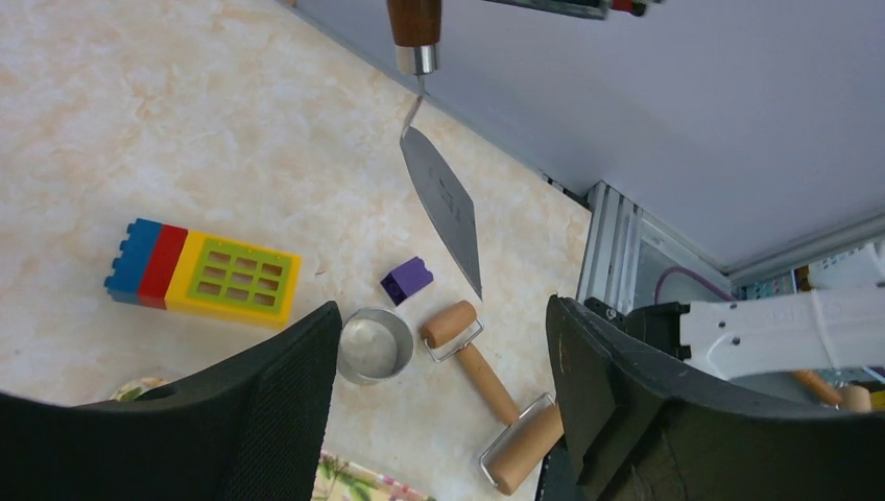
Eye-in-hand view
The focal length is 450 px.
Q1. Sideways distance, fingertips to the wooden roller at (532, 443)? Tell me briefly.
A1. Close to 8.4 centimetres right.

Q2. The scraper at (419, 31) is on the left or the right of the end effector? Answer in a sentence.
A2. Pretty sure it's left.

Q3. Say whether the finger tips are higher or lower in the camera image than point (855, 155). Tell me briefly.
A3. The finger tips are lower in the camera image.

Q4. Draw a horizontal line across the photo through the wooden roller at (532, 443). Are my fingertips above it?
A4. Yep.

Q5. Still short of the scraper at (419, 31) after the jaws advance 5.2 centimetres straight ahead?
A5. yep

